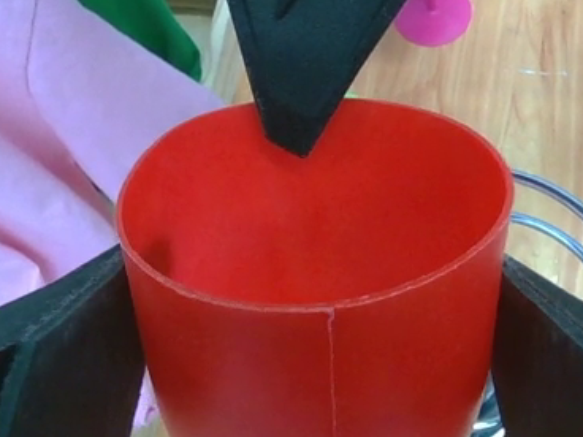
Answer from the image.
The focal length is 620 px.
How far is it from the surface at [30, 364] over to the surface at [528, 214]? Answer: Close to 492 mm.
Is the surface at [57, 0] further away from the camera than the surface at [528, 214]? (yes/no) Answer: No.
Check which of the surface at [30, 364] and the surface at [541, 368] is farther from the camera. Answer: The surface at [541, 368] is more distant.
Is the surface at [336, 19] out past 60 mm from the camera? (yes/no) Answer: Yes.
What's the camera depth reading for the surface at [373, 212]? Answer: It's roughly 166 mm from the lens.
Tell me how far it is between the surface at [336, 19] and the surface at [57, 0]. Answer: Somewhere around 166 mm.
